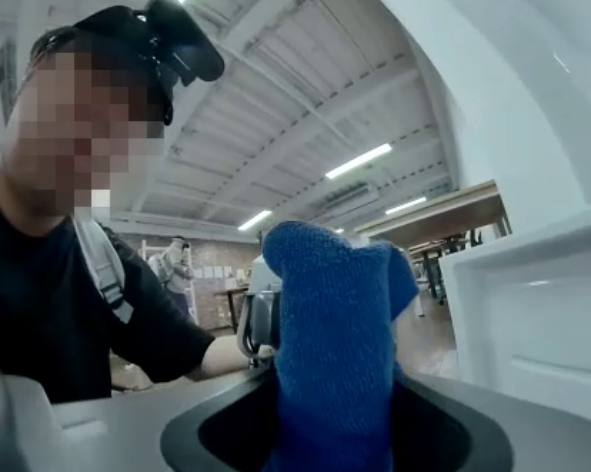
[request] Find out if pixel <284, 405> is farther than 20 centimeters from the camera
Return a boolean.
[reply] False
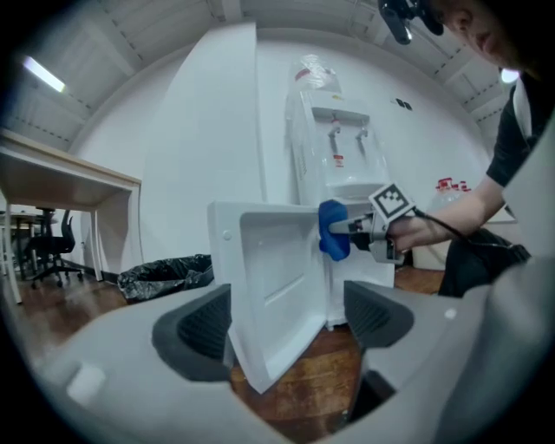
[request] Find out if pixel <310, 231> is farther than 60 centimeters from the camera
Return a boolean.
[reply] False
